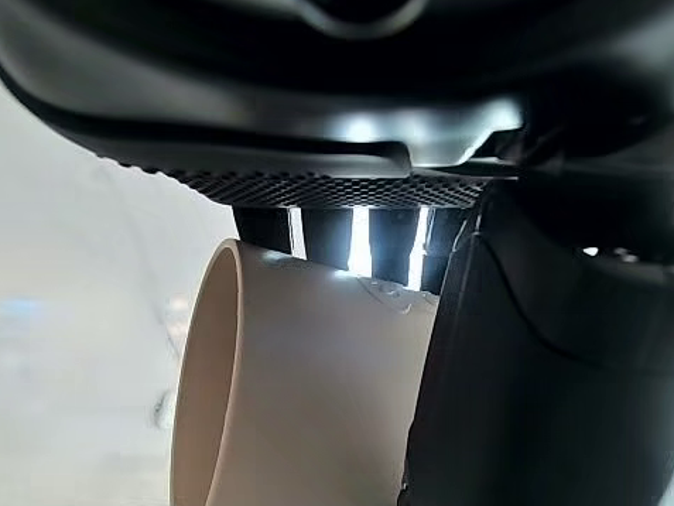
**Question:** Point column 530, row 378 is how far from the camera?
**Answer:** 58 mm

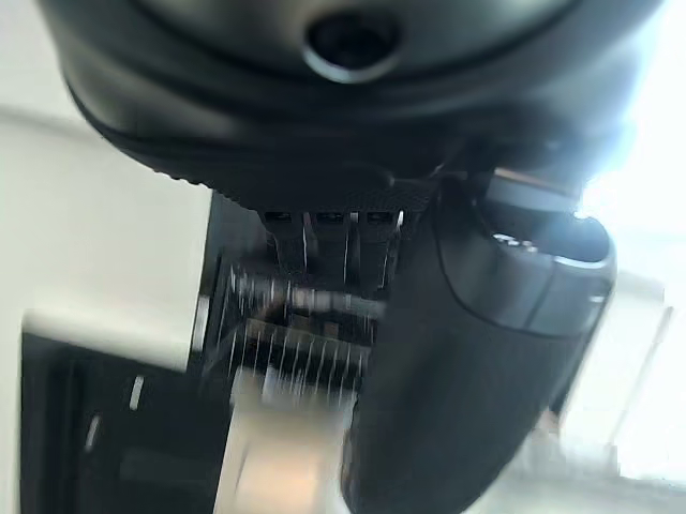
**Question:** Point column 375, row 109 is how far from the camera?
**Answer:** 47 mm

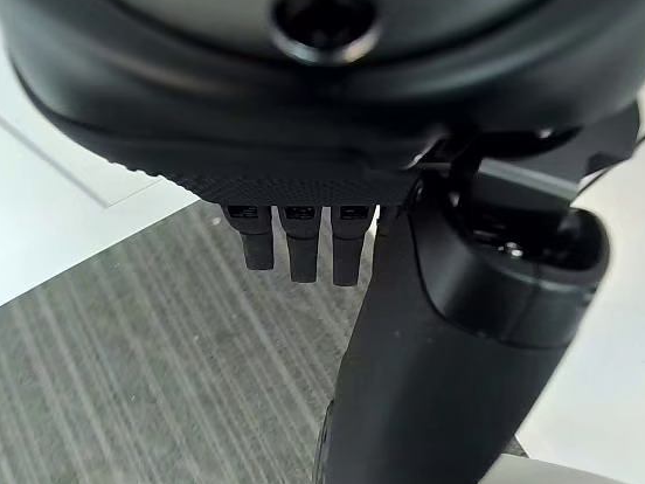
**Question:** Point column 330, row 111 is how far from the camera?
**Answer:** 52 mm

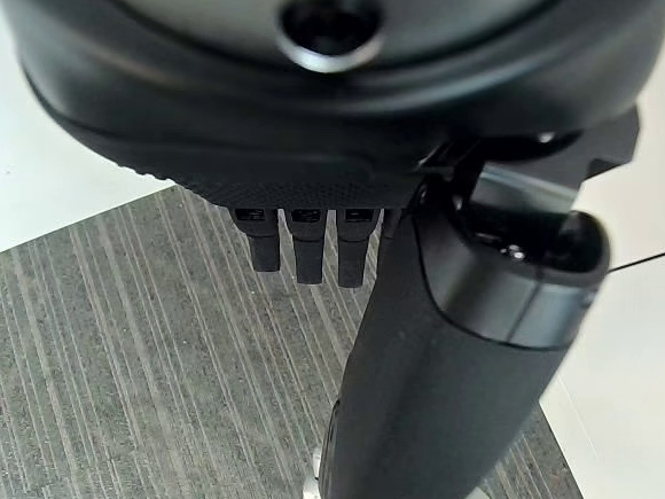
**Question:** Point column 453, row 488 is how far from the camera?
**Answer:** 66 mm

